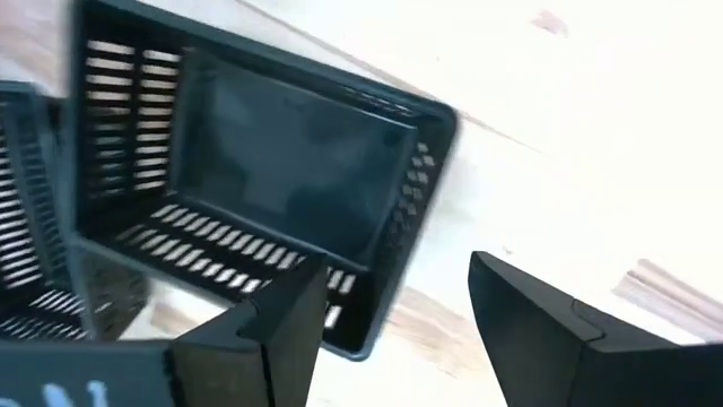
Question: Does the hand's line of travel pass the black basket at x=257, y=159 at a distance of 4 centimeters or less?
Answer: No

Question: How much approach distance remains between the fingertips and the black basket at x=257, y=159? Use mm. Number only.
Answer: 113

